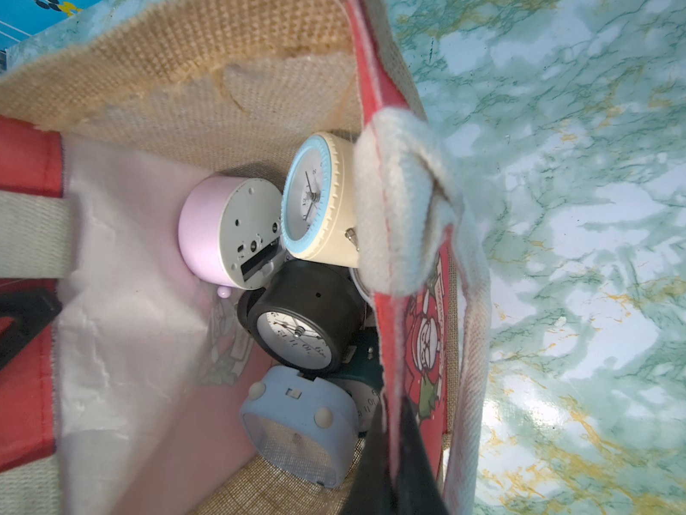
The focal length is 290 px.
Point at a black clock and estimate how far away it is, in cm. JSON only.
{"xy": [301, 317], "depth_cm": 21.3}
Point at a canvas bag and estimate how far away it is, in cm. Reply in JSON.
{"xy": [209, 84], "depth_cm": 10.3}
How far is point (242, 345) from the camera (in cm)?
26.0
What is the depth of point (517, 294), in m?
0.278
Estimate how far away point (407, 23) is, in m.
0.313
